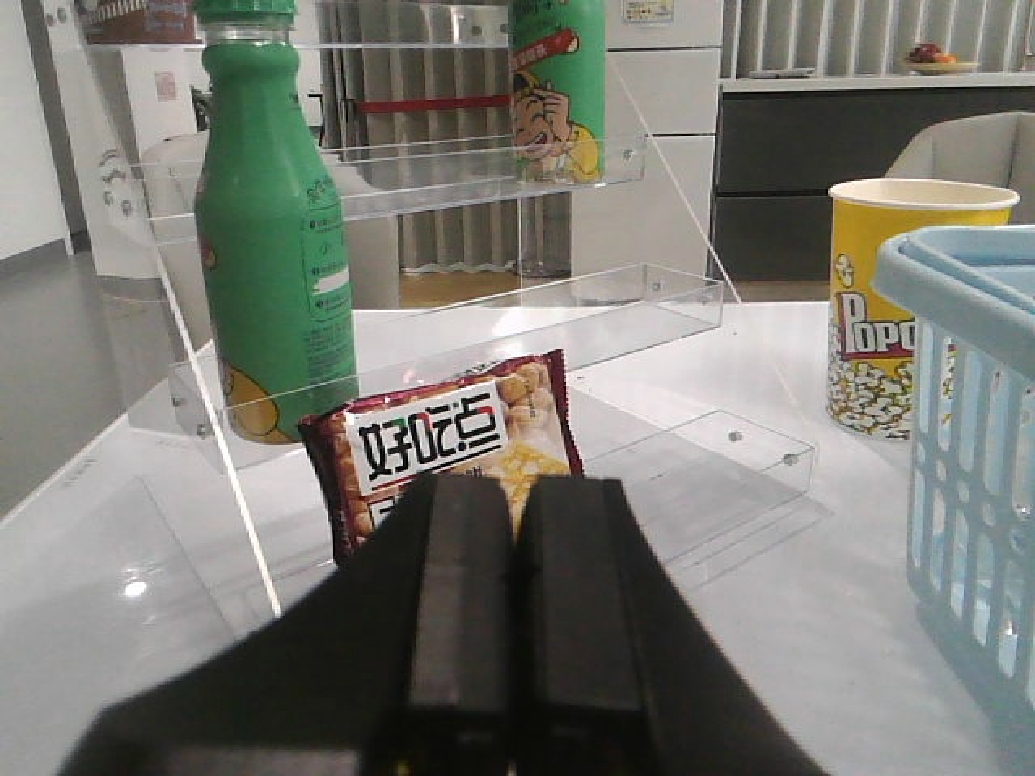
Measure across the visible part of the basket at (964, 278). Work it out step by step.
Real span ~ 20.6 cm
Edge pixels: (954, 228), (954, 666)
Apparent span = 666 - 228 = 438 px
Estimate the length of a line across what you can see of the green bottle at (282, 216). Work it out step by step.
Real span ~ 6.2 cm
Edge pixels: (198, 227), (339, 209)
Apparent span = sqrt((339 - 198)**2 + (227 - 209)**2) = 142 px
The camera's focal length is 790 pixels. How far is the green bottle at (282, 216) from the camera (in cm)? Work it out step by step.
Depth = focal length * real span / apparent span = 790 * 6.2 / 142 = 34.5 cm
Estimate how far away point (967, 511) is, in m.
0.34
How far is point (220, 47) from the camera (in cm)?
33.3
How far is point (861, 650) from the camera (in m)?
0.38
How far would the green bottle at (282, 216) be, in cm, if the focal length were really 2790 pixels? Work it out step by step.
Depth = focal length * real span / apparent span = 2790 * 6.2 / 142 = 121.8 cm
